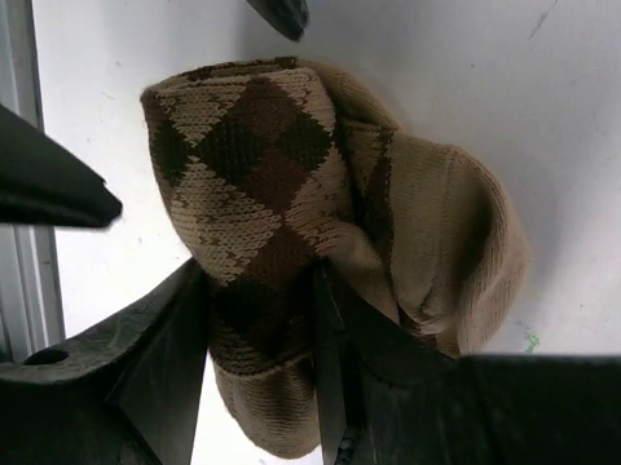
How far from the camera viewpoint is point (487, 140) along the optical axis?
0.135m

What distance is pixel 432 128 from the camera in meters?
0.140

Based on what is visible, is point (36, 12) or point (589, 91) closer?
point (589, 91)

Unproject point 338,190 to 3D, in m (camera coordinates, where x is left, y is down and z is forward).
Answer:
(-0.007, -0.011, 0.134)

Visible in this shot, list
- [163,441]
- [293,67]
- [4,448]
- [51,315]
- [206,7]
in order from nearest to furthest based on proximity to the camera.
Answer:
1. [4,448]
2. [163,441]
3. [293,67]
4. [206,7]
5. [51,315]

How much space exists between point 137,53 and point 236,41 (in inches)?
1.79

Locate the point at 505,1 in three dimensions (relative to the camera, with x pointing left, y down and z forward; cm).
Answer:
(-4.6, -5.5, 12.0)

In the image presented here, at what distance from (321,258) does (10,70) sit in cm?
18.1

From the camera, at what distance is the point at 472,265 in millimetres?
130

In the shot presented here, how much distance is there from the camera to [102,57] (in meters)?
0.189

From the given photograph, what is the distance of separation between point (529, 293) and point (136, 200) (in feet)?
0.504

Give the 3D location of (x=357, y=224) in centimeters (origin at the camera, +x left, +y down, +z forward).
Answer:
(-1.3, -0.2, 14.3)

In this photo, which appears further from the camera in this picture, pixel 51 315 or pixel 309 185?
pixel 51 315

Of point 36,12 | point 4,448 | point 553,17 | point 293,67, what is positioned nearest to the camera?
point 4,448

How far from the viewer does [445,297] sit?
0.439 ft

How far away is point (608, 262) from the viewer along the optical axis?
133 mm

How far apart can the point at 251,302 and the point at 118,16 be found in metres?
0.122

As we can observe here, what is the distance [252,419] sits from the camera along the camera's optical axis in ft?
0.472

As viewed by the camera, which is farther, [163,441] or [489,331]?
[489,331]

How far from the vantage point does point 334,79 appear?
135 mm

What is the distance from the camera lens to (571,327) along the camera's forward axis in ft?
0.474

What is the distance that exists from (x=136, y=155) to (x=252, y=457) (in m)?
0.150

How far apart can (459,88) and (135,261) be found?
16.2 cm
